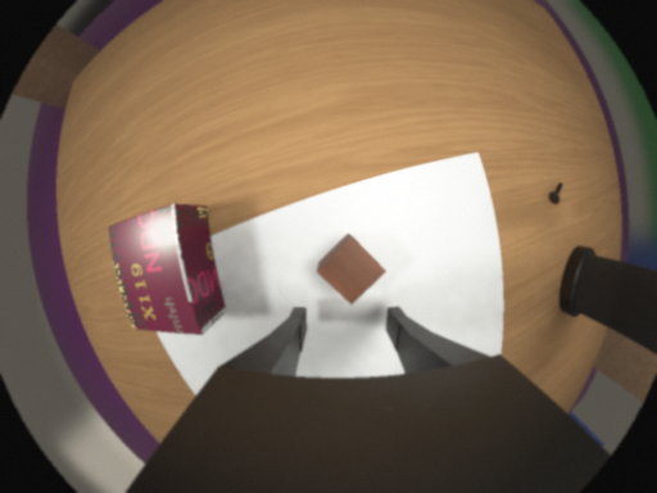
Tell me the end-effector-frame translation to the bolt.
210 millimetres to the right, 96 millimetres up and 8 millimetres forward
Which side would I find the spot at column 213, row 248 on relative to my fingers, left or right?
left
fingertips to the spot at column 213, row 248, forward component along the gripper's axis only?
13 millimetres
